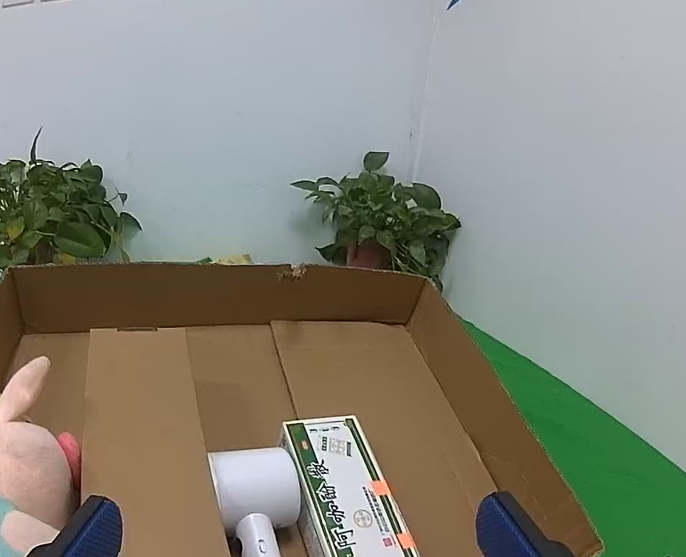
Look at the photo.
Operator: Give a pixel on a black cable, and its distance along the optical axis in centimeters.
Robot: I don't see the black cable anywhere in the frame.
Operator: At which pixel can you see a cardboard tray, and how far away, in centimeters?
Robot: (500, 404), 42 centimetres
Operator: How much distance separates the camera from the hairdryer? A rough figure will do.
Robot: roughly 26 centimetres
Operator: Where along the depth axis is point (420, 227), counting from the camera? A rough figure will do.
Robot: roughly 120 centimetres
